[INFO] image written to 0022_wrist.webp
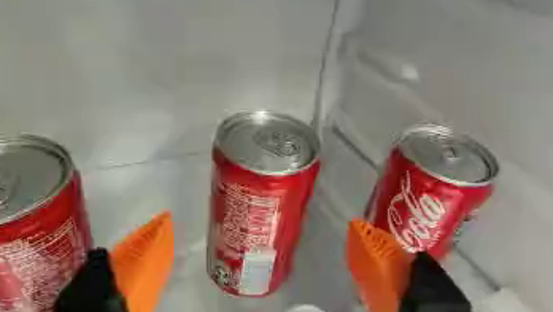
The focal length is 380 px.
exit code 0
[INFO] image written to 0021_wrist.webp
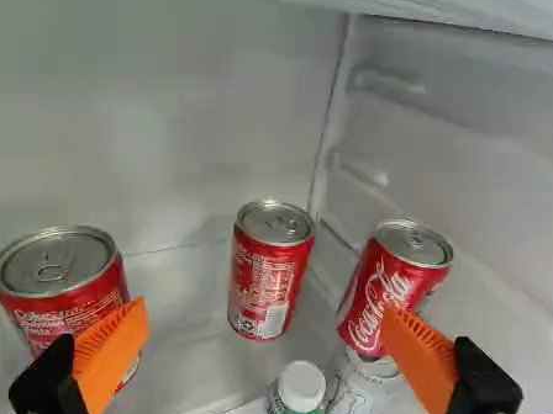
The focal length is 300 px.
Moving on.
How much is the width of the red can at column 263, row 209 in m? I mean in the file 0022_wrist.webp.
0.051 m
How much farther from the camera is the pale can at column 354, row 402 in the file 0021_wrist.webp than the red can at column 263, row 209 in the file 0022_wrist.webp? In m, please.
0.083 m
